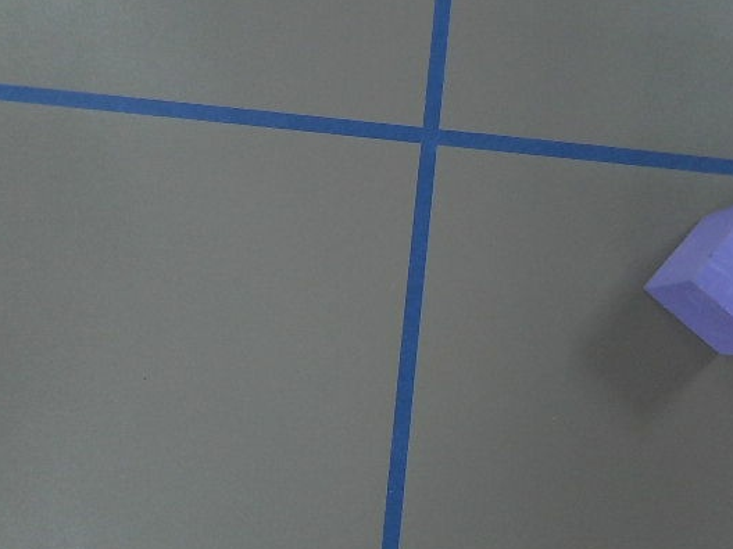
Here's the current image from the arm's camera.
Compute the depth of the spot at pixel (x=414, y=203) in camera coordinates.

It's about 38.6 centimetres away.

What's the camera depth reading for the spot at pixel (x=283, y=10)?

Maybe 39.7 centimetres.

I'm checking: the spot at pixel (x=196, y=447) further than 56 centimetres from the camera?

no

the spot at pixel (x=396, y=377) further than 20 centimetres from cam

yes

